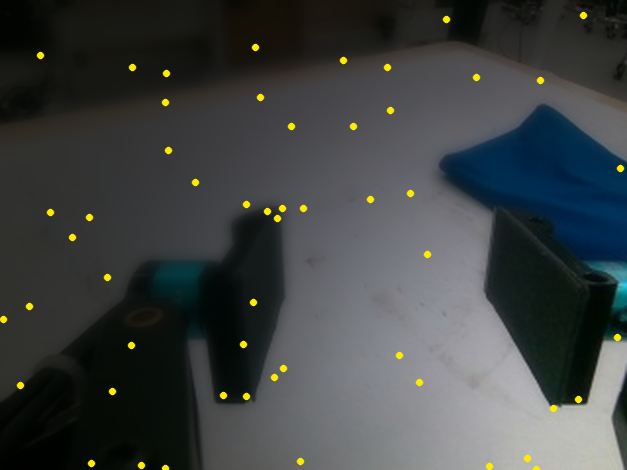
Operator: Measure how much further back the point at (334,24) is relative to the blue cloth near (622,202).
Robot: roughly 2334 mm
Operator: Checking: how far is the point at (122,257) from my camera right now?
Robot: roughly 265 mm
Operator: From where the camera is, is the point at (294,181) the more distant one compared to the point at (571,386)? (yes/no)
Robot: yes
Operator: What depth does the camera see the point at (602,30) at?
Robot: roughly 3414 mm
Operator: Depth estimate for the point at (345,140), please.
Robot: roughly 411 mm
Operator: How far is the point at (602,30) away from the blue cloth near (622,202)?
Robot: roughly 4171 mm
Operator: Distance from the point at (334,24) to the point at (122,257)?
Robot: roughly 2767 mm
